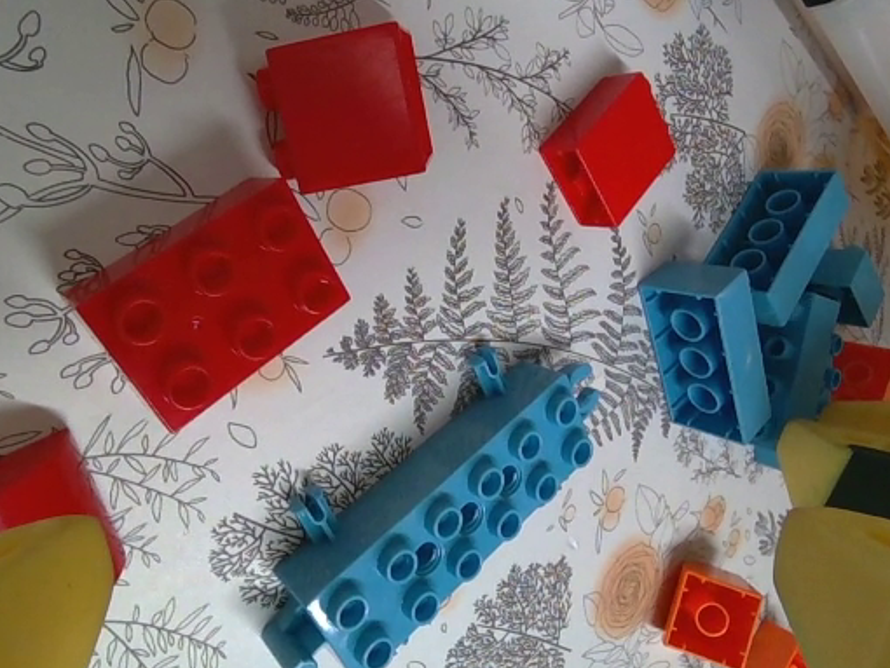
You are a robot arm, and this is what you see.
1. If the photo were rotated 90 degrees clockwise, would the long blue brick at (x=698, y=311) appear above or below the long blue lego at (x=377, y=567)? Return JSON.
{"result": "below"}
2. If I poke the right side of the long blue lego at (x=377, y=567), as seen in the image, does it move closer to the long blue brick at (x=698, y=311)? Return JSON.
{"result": "no"}
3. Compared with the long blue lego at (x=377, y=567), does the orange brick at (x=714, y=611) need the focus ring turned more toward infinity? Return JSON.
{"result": "yes"}
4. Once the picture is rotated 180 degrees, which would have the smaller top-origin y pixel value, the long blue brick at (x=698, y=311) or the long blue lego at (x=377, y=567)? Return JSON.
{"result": "the long blue lego"}
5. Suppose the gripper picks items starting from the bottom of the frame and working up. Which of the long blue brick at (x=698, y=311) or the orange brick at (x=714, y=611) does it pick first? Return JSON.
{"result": "the orange brick"}
